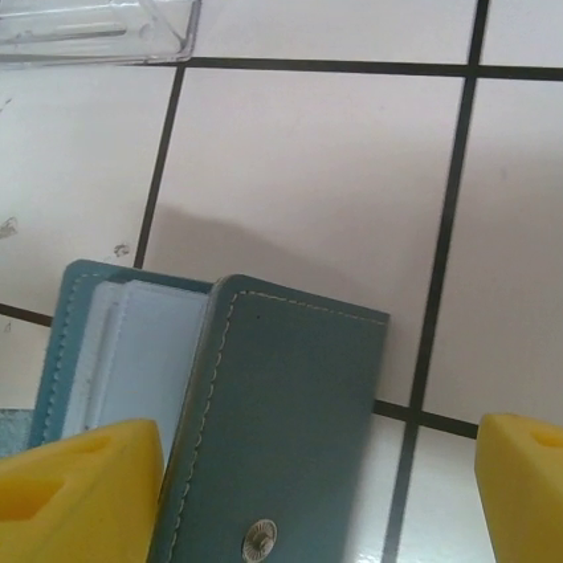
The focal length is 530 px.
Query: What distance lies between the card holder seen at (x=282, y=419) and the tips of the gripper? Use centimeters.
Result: 1.8 centimeters
